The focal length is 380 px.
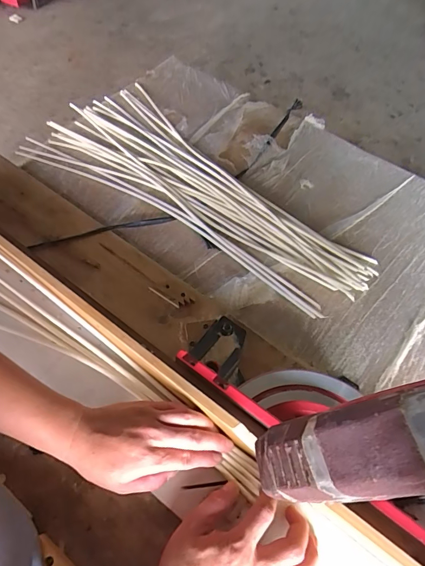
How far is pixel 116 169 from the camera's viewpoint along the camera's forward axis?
82.4 centimetres

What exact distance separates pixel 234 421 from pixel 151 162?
2.011 feet

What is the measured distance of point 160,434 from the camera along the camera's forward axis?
1.249 ft

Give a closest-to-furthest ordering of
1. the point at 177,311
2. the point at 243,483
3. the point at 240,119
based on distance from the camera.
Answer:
the point at 243,483
the point at 177,311
the point at 240,119

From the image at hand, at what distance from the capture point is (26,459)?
16.39 inches

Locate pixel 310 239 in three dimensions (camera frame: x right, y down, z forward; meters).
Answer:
(0.185, -0.082, 0.740)

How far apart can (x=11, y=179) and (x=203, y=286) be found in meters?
0.460

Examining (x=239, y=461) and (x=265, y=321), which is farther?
(x=265, y=321)

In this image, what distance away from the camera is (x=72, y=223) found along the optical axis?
713mm

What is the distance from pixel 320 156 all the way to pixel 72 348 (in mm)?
713

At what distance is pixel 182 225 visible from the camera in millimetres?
756

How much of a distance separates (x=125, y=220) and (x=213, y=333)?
12.22 inches

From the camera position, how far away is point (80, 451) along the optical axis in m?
0.365

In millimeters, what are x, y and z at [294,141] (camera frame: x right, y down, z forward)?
(191, -334, 921)

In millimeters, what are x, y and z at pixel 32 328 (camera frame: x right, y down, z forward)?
(-236, 59, 476)

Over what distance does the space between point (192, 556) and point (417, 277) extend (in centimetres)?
62.8

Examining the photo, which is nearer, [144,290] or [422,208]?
[144,290]

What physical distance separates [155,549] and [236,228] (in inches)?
21.82

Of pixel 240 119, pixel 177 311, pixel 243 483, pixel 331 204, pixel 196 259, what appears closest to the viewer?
pixel 243 483

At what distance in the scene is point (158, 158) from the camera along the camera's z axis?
83.9 centimetres

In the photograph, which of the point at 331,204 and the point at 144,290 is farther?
the point at 331,204

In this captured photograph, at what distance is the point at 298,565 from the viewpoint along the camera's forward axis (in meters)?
0.355

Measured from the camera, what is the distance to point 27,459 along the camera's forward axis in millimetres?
417
